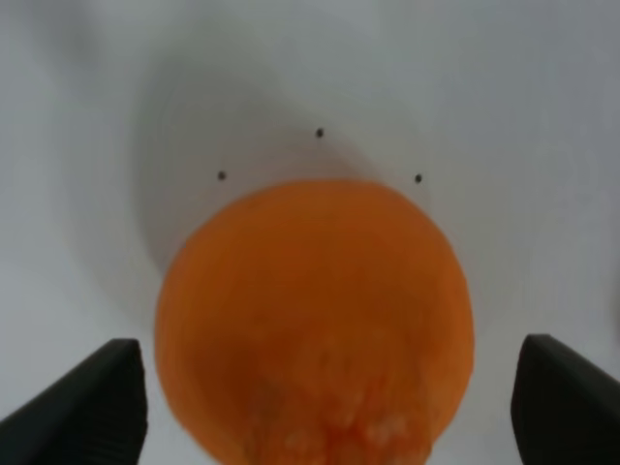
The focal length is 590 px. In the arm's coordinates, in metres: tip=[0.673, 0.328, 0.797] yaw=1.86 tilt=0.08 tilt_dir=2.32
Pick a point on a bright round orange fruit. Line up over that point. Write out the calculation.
Bright round orange fruit: at (315, 329)
Spot straight below the gripper: (331, 378)
Gap right in the picture ≈ -0.003 m
Gap up in the picture ≈ 0.005 m
Picture right, in the arm's axes = (cos(yaw), sin(yaw)) = (cos(1.86), sin(1.86)) = (-0.285, 0.958)
Picture up, in the arm's axes = (-sin(yaw), cos(yaw)) = (-0.958, -0.285)
Move = gap right × picture right + gap up × picture up = -0.003 × (-0.285, 0.958) + 0.005 × (-0.958, -0.285) = (-0.004, -0.004) m
Target = tip + move = (0.673, 0.328) + (-0.004, -0.004) = (0.669, 0.324) m
Distance to move = √((-0.004)² + (-0.004)²) = 0.006 m
Lined up before moving (within 0.02 m)? 0.006 < 0.02, so yes
